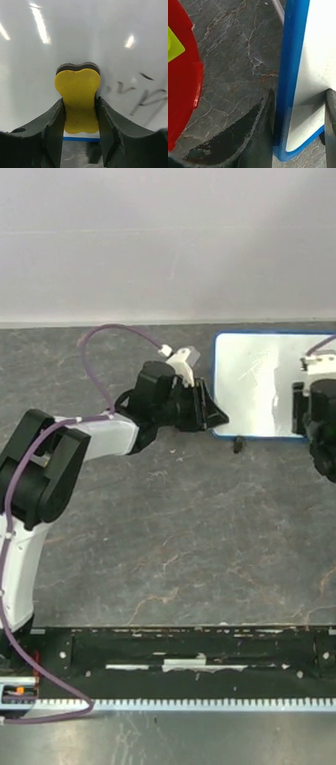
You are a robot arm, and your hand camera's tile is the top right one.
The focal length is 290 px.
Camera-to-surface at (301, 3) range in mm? 84 mm.
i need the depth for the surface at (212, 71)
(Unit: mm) 167 mm.
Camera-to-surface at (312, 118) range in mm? 145 mm.
